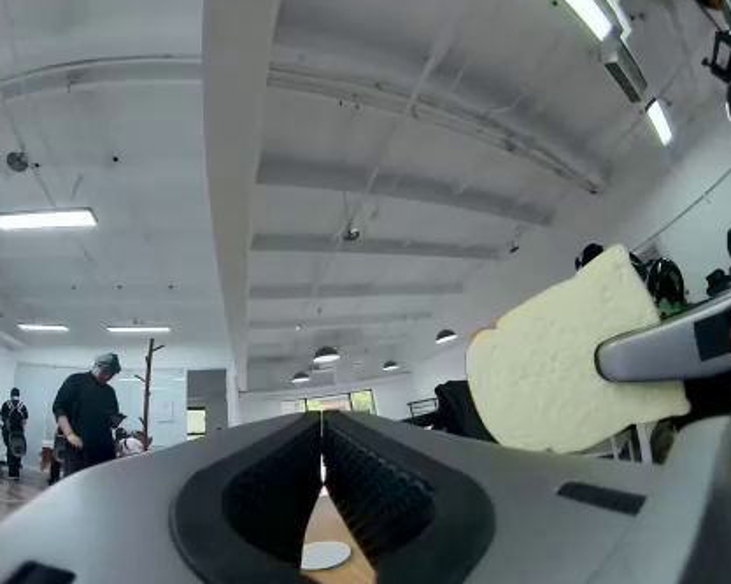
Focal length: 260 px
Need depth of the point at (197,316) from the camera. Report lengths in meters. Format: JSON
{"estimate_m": 5.72}
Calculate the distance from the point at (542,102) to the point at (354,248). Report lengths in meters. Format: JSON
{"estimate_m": 3.55}
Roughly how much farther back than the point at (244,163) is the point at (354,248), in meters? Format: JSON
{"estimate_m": 3.70}
